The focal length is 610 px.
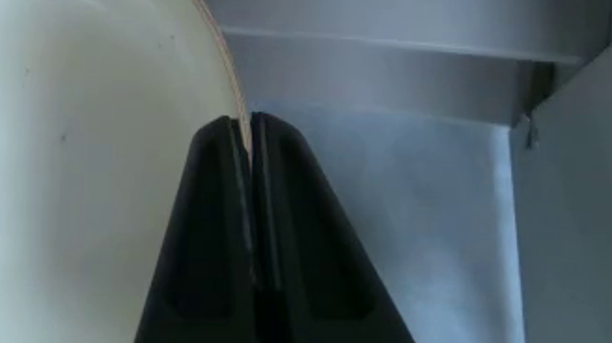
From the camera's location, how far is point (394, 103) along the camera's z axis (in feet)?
2.801

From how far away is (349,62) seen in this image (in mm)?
865

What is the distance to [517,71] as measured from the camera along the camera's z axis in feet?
2.699

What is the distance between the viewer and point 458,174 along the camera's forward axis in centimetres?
94.1

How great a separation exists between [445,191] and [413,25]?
0.438 meters

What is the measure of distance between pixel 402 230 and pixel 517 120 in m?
0.230

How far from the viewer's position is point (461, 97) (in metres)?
0.841

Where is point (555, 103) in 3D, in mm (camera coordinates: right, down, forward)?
(238, -67, 639)

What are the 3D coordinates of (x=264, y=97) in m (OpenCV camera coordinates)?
(-0.063, -0.107, 0.880)

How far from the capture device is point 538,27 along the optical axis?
52.6cm

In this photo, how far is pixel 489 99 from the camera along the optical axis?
2.738 feet

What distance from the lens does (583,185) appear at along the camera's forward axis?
1.887 ft

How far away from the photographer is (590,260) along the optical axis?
0.566 meters

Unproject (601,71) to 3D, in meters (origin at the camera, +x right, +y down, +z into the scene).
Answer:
(0.232, -0.081, 0.528)

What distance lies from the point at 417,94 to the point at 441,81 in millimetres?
35
